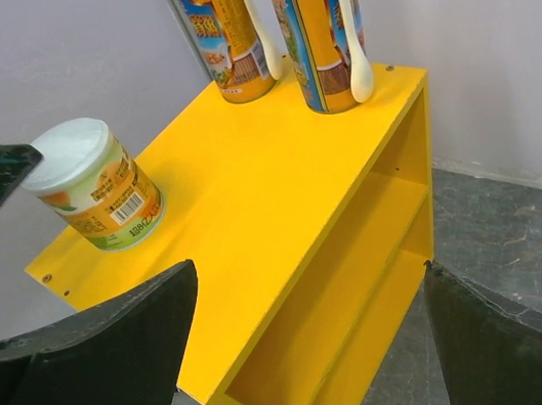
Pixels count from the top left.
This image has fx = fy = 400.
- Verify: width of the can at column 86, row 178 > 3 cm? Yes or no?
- yes
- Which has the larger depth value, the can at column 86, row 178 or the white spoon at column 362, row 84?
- the white spoon
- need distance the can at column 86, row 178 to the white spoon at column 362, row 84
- roughly 23.0 cm
